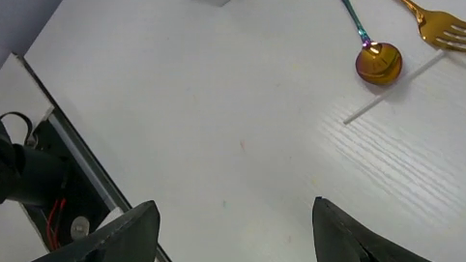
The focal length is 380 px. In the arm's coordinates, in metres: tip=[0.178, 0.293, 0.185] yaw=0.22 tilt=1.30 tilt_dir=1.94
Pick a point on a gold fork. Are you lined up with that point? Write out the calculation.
Gold fork: at (445, 31)
Going straight down, the gripper lands at: (348, 256)
Error right in the image ≈ 0.097 m
Error up in the image ≈ 0.159 m
Image right, in the arm's axes = (cos(yaw), sin(yaw)) = (cos(0.22), sin(0.22)) = (0.976, 0.218)
Image up, in the arm's axes = (-sin(yaw), cos(yaw)) = (-0.218, 0.976)
Move = error right × image right + error up × image up = 0.097 × (0.976, 0.218) + 0.159 × (-0.218, 0.976) = (0.060, 0.176) m
Target = tip + move = (0.178, 0.293) + (0.060, 0.176) = (0.238, 0.469) m
Length of the move = √(0.060² + 0.176²) = 0.186 m
Lined up (within 0.02 m)? 0.186 ≥ 0.02, so no
